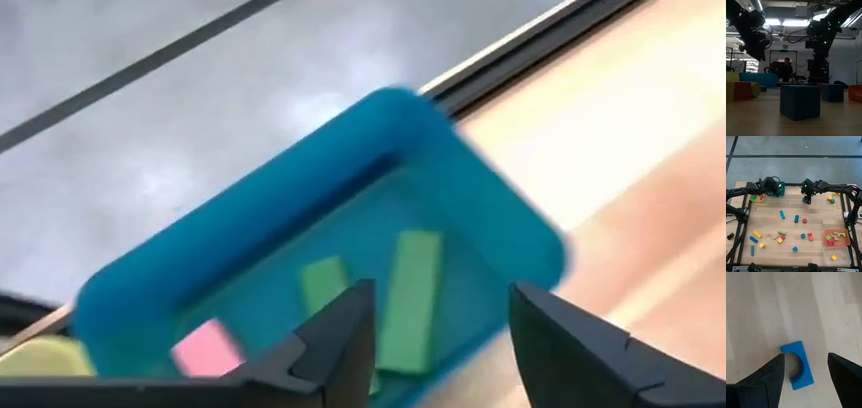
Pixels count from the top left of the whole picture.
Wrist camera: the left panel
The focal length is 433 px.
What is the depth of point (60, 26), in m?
1.542
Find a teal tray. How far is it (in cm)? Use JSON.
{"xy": [230, 248], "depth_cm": 22.8}
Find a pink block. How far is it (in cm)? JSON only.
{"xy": [204, 347], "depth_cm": 22.2}
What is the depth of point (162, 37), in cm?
148.3
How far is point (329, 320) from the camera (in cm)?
8.0
